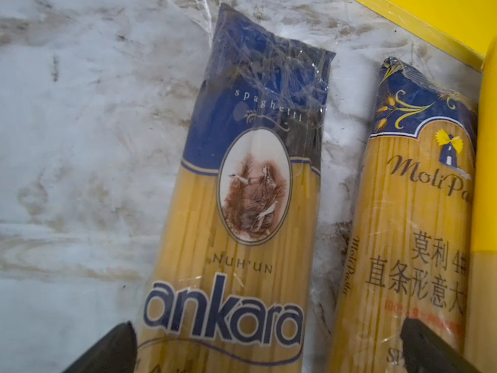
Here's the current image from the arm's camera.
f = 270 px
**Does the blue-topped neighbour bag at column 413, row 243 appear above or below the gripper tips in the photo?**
The blue-topped neighbour bag at column 413, row 243 appears above the gripper tips in the photo.

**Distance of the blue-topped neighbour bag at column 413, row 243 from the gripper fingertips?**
Close to 9.4 cm.

